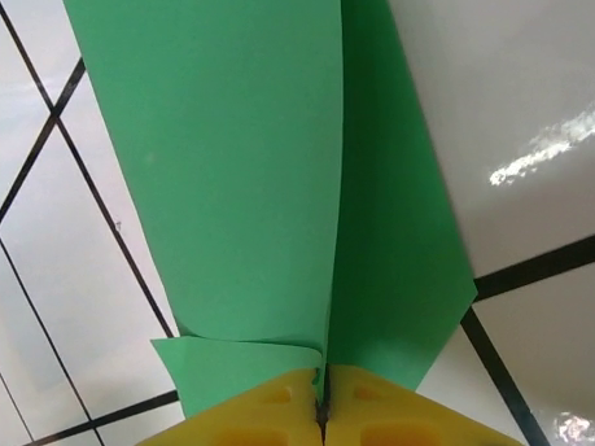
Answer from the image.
From where the picture was taken, the surface at (123, 138) is about 5.7 in away.
The range offset of the surface at (300, 116) beyond the surface at (249, 405) is 1.0 in.
Comparing the green sheet @ (248, 125) and the surface at (96, 156), the smaller distance from the camera belongs to the green sheet @ (248, 125).
The surface at (329, 319) sits 4.4 in from the camera.
The camera is separated from the surface at (217, 3) by 4.2 in.
